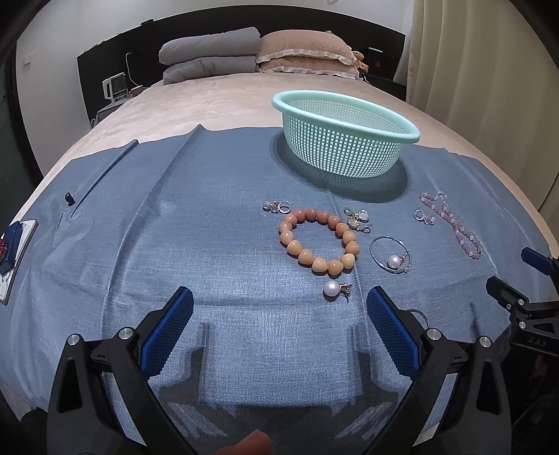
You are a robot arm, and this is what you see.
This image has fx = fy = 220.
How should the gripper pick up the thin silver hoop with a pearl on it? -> Gently, pinching the thin ring lightly
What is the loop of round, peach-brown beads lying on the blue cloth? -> A beaded bracelet
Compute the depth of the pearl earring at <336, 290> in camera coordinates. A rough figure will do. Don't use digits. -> fifteen centimetres
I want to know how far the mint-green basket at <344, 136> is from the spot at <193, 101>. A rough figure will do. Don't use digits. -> fifty-four centimetres
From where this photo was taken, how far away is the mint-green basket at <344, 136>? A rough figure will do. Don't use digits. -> twenty centimetres
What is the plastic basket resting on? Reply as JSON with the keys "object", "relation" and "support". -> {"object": "plastic basket", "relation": "on", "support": "blue cloth"}
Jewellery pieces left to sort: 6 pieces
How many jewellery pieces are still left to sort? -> There are 6 pieces left to sort.
